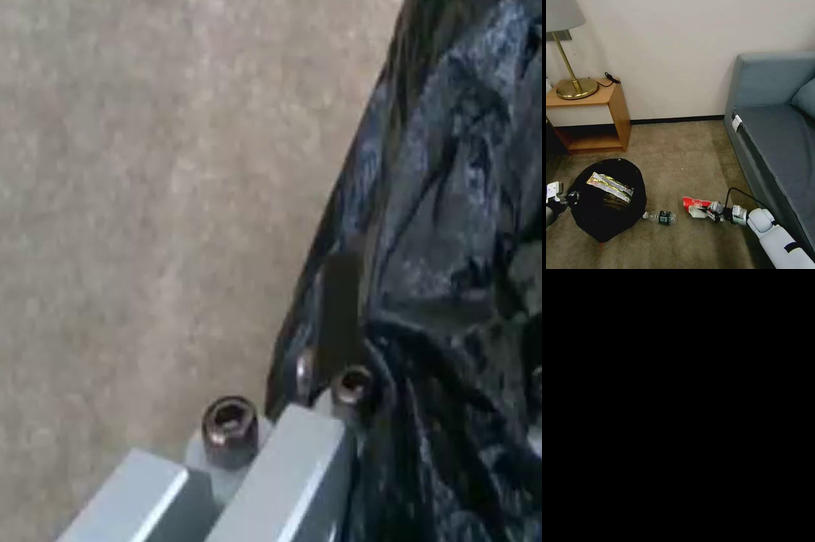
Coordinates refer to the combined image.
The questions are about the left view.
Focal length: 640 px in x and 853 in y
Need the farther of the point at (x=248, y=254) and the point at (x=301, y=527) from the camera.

point at (x=248, y=254)

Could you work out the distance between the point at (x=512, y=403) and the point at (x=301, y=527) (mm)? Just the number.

34

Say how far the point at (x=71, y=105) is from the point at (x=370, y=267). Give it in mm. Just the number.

397

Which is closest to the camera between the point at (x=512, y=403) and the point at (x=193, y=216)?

point at (x=512, y=403)

